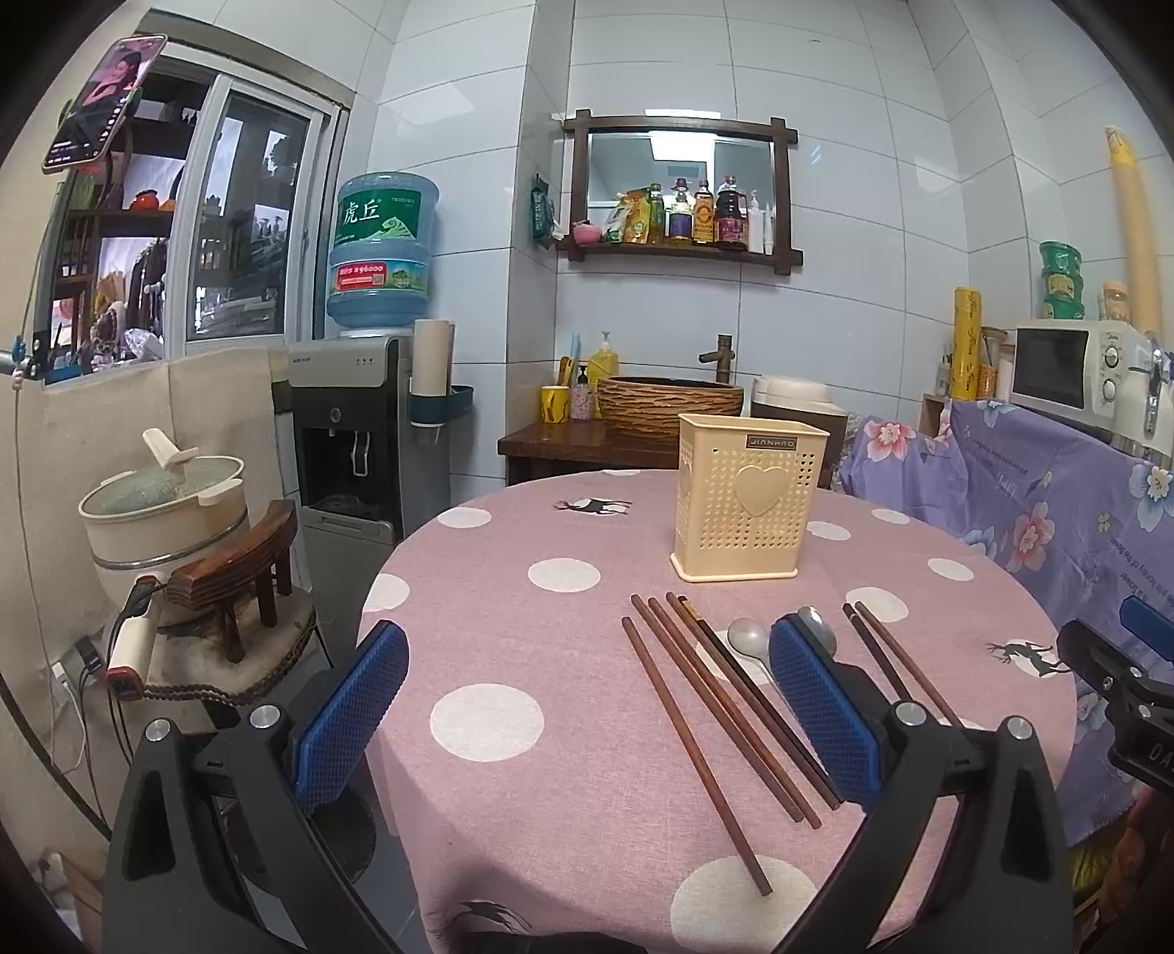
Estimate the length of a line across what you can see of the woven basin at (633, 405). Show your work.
True size ≈ 34.2 cm
Edges: (599, 405), (736, 415)
Size in pixels = √((736 - 599)² + (415 - 405)²) = 137 px
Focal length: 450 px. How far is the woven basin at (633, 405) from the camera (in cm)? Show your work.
Depth = focal length · true size / size in pixels = 450 · 34.2 / 137 = 112.3 cm
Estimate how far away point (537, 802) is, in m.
0.194
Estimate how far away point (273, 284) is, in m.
0.877
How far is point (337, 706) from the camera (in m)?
0.070
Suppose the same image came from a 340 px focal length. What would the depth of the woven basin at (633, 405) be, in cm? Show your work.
Depth = focal length · true size / size in pixels = 340 · 34.2 / 137 = 84.9 cm
